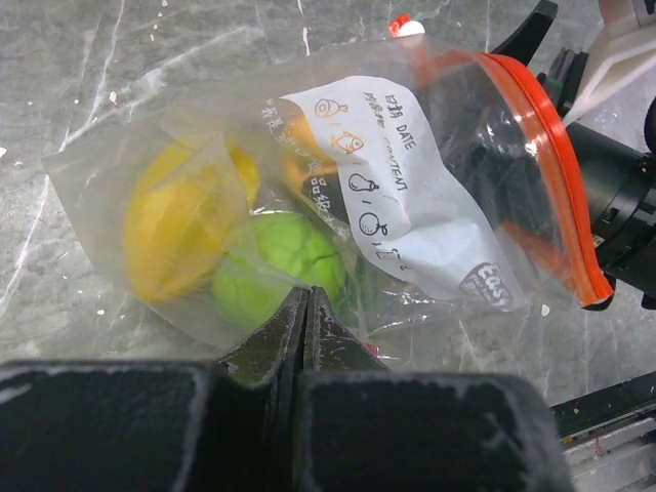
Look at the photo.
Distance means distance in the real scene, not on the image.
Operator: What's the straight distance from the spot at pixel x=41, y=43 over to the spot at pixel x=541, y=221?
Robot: Close to 288mm.
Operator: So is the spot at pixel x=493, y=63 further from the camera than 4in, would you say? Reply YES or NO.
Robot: YES
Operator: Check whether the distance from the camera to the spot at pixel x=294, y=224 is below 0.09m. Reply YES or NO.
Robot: NO
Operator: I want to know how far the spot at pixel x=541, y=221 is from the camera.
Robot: Its depth is about 161mm.
